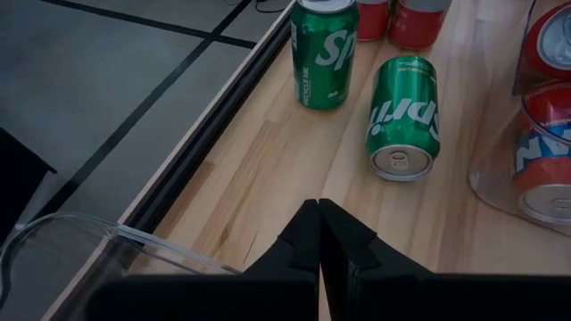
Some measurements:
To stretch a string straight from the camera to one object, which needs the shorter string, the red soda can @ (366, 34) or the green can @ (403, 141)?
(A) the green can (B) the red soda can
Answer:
A
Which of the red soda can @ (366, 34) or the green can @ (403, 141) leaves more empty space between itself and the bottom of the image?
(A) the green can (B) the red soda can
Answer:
B
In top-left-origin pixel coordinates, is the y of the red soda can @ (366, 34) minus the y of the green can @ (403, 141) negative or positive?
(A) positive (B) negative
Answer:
B
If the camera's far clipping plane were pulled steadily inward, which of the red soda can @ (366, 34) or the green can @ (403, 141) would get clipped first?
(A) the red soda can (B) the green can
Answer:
A
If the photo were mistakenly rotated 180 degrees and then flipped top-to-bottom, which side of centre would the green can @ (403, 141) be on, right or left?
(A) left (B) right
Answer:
A
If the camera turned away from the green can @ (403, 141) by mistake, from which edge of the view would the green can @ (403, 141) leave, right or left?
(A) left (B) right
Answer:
B
